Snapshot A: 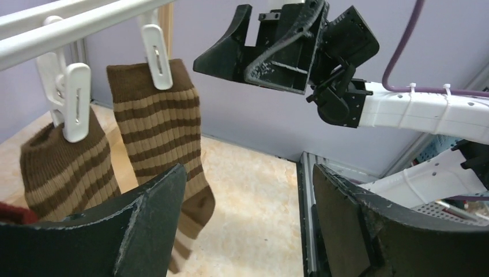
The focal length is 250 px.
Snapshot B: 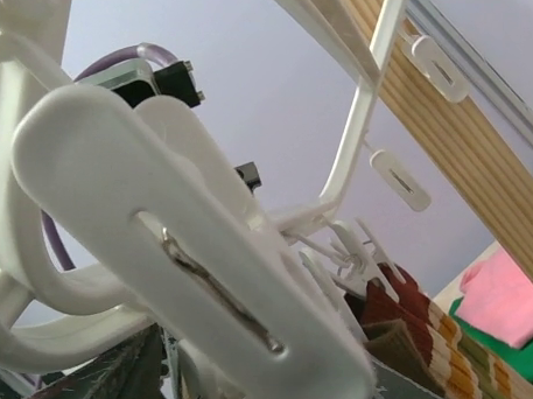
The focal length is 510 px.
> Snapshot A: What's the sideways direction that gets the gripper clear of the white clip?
right
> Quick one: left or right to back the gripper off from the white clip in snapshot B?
left
